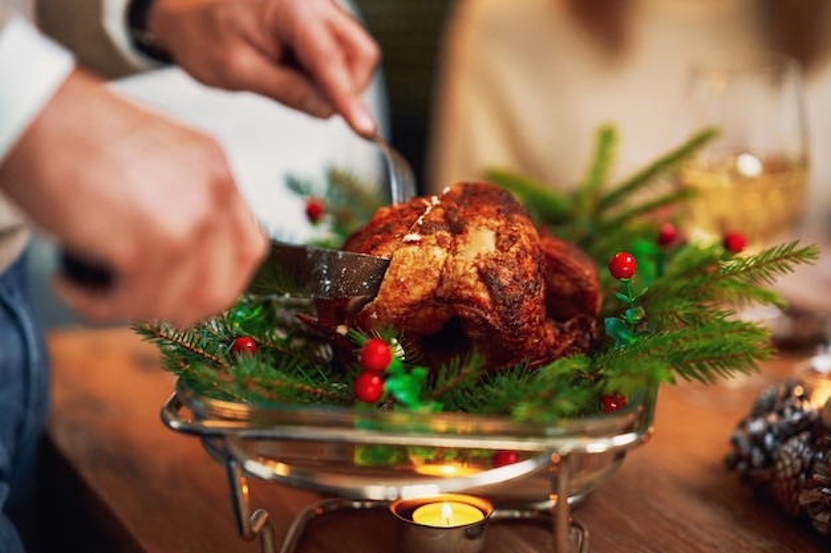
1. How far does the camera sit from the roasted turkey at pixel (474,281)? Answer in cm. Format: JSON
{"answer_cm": 69.6}
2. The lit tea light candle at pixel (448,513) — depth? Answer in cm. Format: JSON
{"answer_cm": 72.4}
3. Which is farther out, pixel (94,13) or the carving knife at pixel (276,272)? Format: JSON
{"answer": "pixel (94,13)"}
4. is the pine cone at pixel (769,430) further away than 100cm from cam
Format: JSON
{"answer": false}
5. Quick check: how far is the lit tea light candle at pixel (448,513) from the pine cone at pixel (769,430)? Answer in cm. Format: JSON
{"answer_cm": 20.0}
